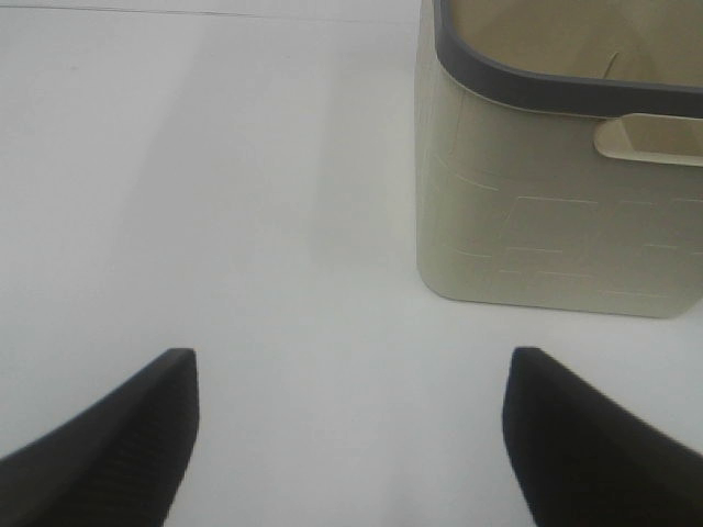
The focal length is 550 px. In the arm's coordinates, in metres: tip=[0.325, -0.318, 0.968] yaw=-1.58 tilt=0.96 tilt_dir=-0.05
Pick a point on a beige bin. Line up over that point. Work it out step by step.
Beige bin: at (560, 187)
Going straight down, the gripper lands: below the picture
Offset right in the picture ≈ 0.128 m
Offset up in the picture ≈ 0.156 m
Picture right, in the arm's axes = (cos(yaw), sin(yaw)) = (cos(-1.58), sin(-1.58)) = (-0.009, -1.000)
Picture up, in the arm's axes = (-sin(yaw), cos(yaw)) = (1.000, -0.009)
Move = offset right · picture right + offset up · picture up = 0.128 · (-0.009, -1.000) + 0.156 · (1.000, -0.009) = (0.155, -0.129) m
New position = tip + move = (0.325, -0.318) + (0.155, -0.129) = (0.480, -0.447) m
Length of the move = √(0.155² + (-0.129)²) = 0.202 m
Lined up already (within 0.02 m)? 0.202 ≥ 0.02, so no
